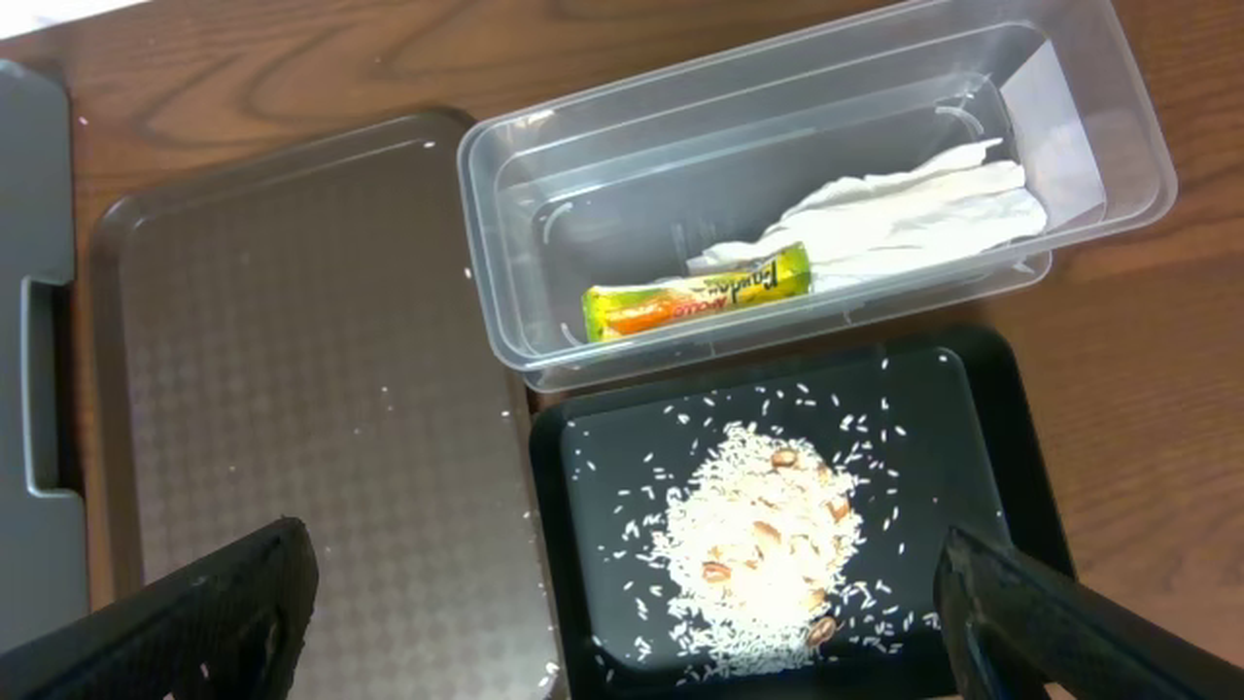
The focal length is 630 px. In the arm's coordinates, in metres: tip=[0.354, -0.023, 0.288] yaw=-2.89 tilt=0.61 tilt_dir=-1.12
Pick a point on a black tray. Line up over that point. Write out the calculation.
Black tray: at (965, 457)
Spot straight below the gripper: (683, 485)
Offset right in the image ≈ 0.162 m
Offset up in the image ≈ 0.017 m
Image right, in the arm's axes = (cos(yaw), sin(yaw)) = (cos(-2.89), sin(-2.89)) = (-0.969, -0.249)
Image up, in the arm's axes = (-sin(yaw), cos(yaw)) = (0.249, -0.969)
Move = offset right × image right + offset up × image up = 0.162 × (-0.969, -0.249) + 0.017 × (0.249, -0.969) = (-0.153, -0.057) m
New position = tip + move = (0.354, -0.023) + (-0.153, -0.057) = (0.201, -0.080) m
Distance to move = √((-0.153)² + (-0.057)²) = 0.163 m
Lined up already (within 0.02 m)? 0.163 ≥ 0.02, so no
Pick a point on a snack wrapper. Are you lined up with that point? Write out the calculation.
Snack wrapper: at (624, 310)
Spot straight below the gripper: (683, 485)
Offset right in the image ≈ -0.032 m
Offset up in the image ≈ 0.102 m
Image right, in the arm's axes = (cos(yaw), sin(yaw)) = (cos(-2.89), sin(-2.89)) = (-0.969, -0.249)
Image up, in the arm's axes = (-sin(yaw), cos(yaw)) = (0.249, -0.969)
Move = offset right × image right + offset up × image up = -0.032 × (-0.969, -0.249) + 0.102 × (0.249, -0.969) = (0.056, -0.091) m
New position = tip + move = (0.354, -0.023) + (0.056, -0.091) = (0.410, -0.114) m
Distance to move = √(0.056² + (-0.091)²) = 0.107 m
Lined up (within 0.02 m)? 0.107 ≥ 0.02, so no
